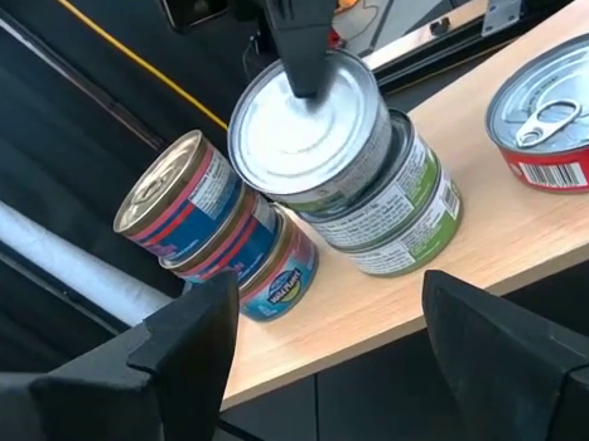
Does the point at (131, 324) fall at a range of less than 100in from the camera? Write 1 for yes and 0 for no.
1
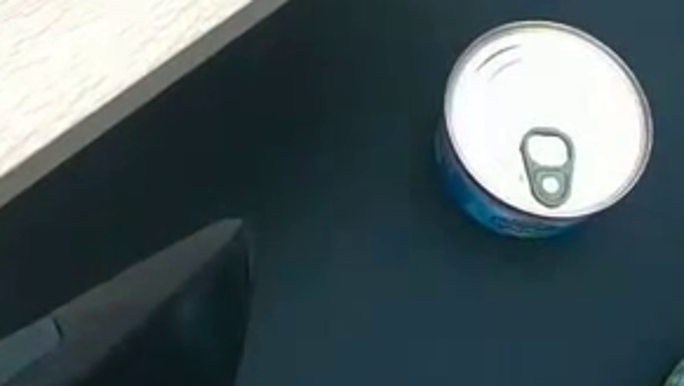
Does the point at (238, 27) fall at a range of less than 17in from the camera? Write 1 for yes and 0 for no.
1
